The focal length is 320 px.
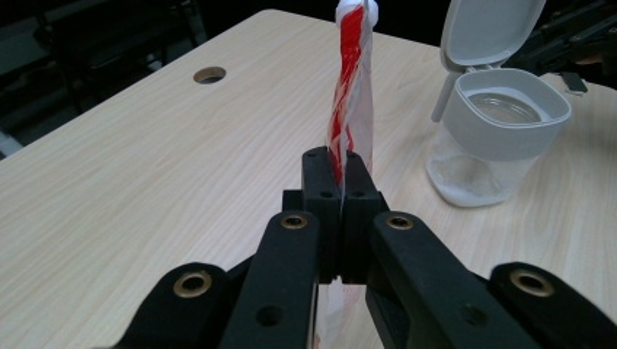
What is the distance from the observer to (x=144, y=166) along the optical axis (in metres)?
0.35

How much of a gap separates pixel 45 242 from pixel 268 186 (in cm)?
21.1

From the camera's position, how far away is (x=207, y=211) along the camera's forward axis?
307 millimetres

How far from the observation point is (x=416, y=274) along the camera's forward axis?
5.9 cm

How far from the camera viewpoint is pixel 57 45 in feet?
3.23

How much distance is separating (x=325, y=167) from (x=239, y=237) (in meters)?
0.21

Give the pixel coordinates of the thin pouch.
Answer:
[352, 87]

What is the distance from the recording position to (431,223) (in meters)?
0.29

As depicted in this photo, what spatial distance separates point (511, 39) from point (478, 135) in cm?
9.8

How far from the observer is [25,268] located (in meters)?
0.27

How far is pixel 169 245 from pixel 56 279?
0.308ft

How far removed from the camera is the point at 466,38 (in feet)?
0.85

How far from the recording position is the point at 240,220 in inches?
11.78

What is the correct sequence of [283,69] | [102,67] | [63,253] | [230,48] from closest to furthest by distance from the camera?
1. [63,253]
2. [283,69]
3. [230,48]
4. [102,67]

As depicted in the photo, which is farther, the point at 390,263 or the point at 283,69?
the point at 283,69

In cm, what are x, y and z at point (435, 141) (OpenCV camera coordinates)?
(12.4, -3.2, 30.8)

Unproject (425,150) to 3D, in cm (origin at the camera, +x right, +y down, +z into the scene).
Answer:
(13.1, -2.7, 35.5)

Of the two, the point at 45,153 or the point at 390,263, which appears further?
the point at 45,153
